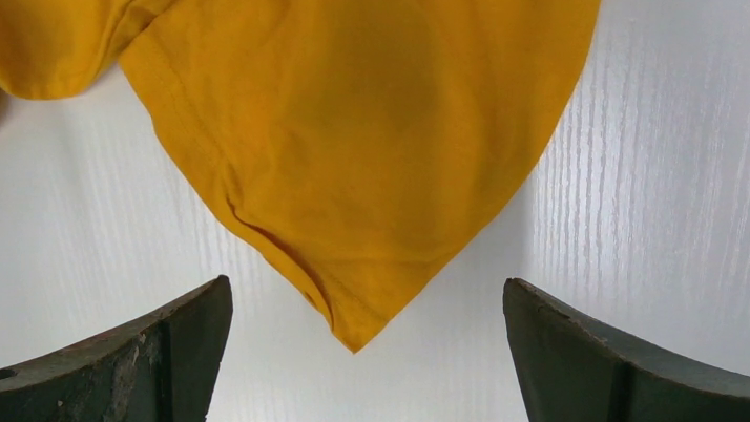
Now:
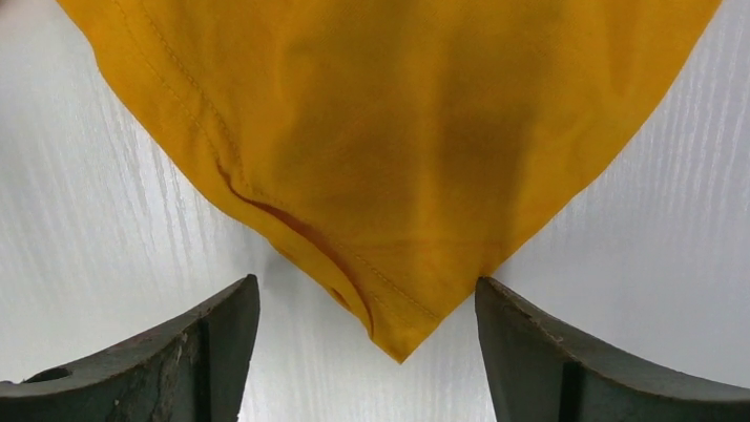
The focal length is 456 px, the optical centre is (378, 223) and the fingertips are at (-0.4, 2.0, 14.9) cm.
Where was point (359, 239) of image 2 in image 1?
[325, 257]
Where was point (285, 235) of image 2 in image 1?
[272, 251]
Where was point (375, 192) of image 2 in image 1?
[335, 222]
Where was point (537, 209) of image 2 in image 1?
[449, 241]
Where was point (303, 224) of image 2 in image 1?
[285, 243]
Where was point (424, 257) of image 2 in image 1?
[372, 272]
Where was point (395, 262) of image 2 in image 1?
[351, 275]
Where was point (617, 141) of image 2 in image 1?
[504, 190]
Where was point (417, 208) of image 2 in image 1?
[365, 235]
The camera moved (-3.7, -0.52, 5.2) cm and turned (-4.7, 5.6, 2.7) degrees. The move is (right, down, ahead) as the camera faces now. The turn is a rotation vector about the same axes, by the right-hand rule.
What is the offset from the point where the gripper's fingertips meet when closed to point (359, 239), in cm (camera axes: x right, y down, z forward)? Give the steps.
In image 1: (325, 257)
Lens distortion: small
Without the rotation = (325, 257) rotated by (4.7, -5.6, -2.7) degrees = (280, 223)
Shift in x = 280 - 359 = -79 px
Pixels from centre = 280 - 378 = -98 px
Depth = (focal length · move right - pixels from centre · move ahead) / shift = (456 · (-3.7) - (-98) · 5.2) / (-79) = (-1687.2 - (-509.6)) / (-79) = -1177.6 / (-79) = 14.9 cm
Right of the camera = (x - centre x) · depth / focal length = (359 - 378) · 14.9 / 456 = -0.6 cm
Down from the camera = (y - centre y) · depth / focal length = (239 - 223) · 14.9 / 456 = 0.5 cm
Offset = (right, down, depth) - fingertips = (-0.6, 0.5, 14.9) - (-0.4, 2.0, 14.9) = (-0.2, -1.5, 0.0) cm
Between the fingers? maybe
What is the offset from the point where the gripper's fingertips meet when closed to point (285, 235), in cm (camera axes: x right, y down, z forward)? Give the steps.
In image 1: (272, 251)
Lens distortion: small
Without the rotation = (272, 251) rotated by (4.7, -5.6, -2.7) degrees = (225, 220)
Shift in x = 225 - 285 = -60 px
Pixels from centre = 225 - 378 = -153 px
Depth = (focal length · move right - pixels from centre · move ahead) / shift = (456 · (-3.7) - (-153) · 5.2) / (-60) = (-1687.2 - (-795.6)) / (-60) = -891.6 / (-60) = 14.9 cm
Right of the camera = (x - centre x) · depth / focal length = (285 - 378) · 14.9 / 456 = -3.0 cm
Down from the camera = (y - centre y) · depth / focal length = (235 - 223) · 14.9 / 456 = 0.4 cm
Offset = (right, down, depth) - fingertips = (-3.0, 0.4, 14.9) - (-0.4, 2.0, 14.9) = (-2.6, -1.6, 0.0) cm
Between the fingers? maybe
